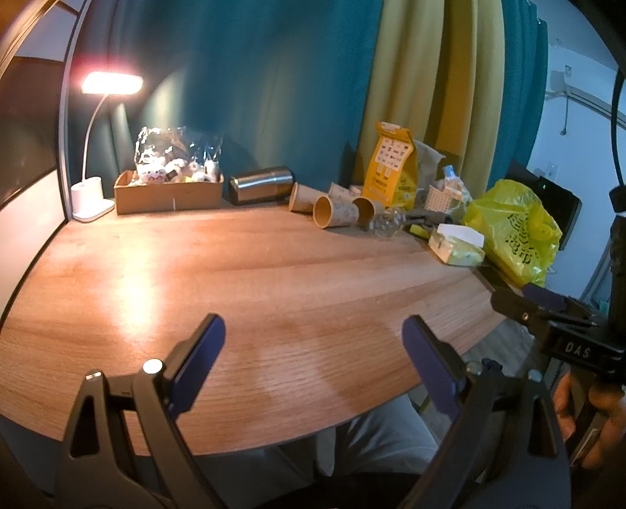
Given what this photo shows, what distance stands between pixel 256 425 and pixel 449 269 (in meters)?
0.468

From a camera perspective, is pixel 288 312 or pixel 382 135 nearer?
pixel 288 312

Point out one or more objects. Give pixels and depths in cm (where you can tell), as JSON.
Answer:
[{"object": "steel tumbler", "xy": [261, 190], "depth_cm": 55.1}, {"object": "lit desk lamp", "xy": [90, 199]}, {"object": "cardboard box", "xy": [168, 193], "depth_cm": 43.1}, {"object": "wooden table", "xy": [274, 282], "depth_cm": 33.4}]

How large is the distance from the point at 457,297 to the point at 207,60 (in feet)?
2.410

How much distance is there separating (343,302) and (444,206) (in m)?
0.459

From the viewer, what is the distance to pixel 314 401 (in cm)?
19.6

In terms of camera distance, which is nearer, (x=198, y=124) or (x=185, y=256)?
(x=185, y=256)

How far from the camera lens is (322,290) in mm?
339

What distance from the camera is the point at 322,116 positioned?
604 mm

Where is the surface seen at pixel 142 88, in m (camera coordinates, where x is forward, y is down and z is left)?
(0.339, -0.374, 0.380)

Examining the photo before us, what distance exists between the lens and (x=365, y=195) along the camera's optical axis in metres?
0.718

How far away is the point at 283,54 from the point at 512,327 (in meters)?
2.043

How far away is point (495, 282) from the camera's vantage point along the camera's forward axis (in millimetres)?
429

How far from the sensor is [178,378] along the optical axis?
2.63 inches

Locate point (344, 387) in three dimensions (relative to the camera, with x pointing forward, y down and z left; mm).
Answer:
(213, 132, -33)

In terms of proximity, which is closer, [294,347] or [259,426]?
[259,426]

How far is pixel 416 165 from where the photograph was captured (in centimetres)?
57.0

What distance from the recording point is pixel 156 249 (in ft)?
1.103
